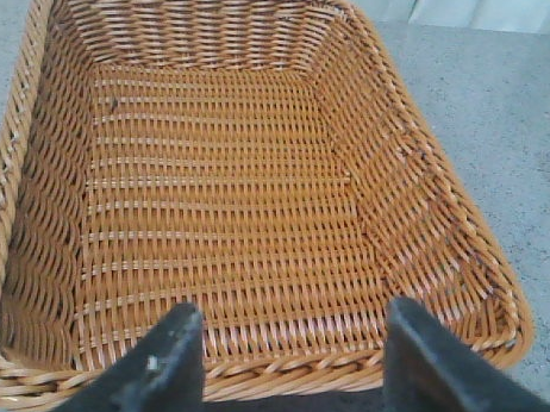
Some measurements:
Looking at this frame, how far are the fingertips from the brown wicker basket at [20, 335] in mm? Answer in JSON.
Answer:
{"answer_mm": 161}
